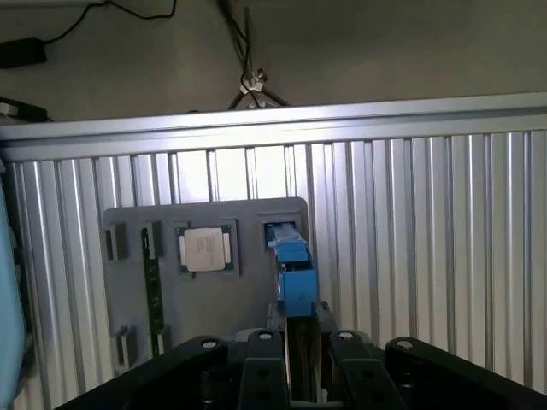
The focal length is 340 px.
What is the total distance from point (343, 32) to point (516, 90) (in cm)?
62.3

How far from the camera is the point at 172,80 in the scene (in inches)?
45.11

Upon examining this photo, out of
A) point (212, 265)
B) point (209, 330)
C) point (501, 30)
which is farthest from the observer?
point (501, 30)

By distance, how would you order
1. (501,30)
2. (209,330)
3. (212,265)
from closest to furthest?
1. (212,265)
2. (209,330)
3. (501,30)

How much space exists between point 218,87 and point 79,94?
19.05 inches

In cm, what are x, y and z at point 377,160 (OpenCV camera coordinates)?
(10.5, -4.9, 33.9)

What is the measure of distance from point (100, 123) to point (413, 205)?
32.8 centimetres

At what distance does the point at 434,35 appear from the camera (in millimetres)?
1113

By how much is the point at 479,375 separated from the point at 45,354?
0.416m

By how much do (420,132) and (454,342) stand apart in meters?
0.221

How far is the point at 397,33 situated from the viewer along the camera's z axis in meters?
1.114

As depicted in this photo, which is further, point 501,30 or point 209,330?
point 501,30

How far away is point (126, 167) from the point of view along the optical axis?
34.0 centimetres

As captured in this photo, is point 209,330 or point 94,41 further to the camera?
point 94,41

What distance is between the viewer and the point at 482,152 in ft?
1.108

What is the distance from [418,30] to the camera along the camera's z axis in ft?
3.651

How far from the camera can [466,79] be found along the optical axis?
1120 millimetres

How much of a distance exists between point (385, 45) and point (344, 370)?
1.238 m

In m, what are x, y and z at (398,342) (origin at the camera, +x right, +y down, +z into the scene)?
(0.039, 0.042, 0.104)

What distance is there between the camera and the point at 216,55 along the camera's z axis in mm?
1140

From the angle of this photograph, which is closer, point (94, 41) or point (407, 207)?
point (407, 207)

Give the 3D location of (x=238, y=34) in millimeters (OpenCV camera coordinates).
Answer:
(-118, -591, 1132)

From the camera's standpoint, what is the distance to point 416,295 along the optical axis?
348 millimetres
